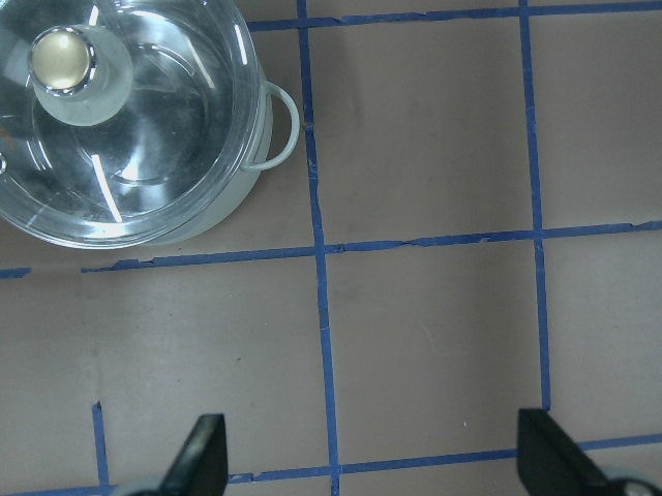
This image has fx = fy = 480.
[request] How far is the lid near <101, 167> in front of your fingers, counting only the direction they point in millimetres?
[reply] 278 millimetres
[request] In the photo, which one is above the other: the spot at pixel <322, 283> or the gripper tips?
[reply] the spot at pixel <322, 283>
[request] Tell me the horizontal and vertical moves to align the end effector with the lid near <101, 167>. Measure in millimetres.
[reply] 218 millimetres left and 99 millimetres up
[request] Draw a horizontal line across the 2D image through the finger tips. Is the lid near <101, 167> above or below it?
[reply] above
